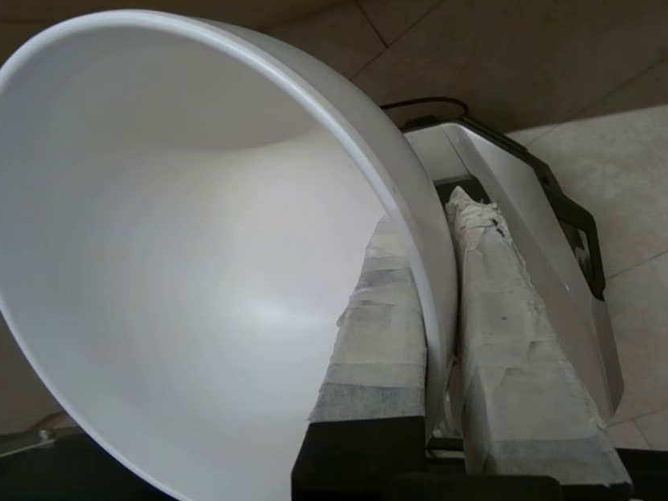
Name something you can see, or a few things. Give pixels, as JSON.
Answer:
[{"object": "dish", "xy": [185, 275]}]

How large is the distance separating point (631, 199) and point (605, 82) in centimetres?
24.0

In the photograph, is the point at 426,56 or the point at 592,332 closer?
the point at 592,332

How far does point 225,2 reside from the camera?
0.757 m

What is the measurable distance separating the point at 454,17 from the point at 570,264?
0.538 meters

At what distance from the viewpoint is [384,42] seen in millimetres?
1073

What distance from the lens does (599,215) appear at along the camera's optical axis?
1.008 m

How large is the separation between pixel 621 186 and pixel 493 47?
378 millimetres

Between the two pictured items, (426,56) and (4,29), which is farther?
(426,56)

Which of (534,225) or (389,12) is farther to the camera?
(389,12)

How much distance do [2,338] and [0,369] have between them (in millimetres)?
60

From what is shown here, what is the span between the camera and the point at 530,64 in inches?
38.04

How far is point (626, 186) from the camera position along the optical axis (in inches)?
38.19

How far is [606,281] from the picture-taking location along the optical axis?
41.56 inches

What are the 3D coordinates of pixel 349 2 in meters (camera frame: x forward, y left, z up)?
(1.067, -0.034, 0.512)

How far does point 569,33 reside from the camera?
3.010 feet

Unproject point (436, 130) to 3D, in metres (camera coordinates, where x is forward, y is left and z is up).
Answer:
(0.857, -0.174, 0.201)

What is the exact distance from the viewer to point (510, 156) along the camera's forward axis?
0.831m
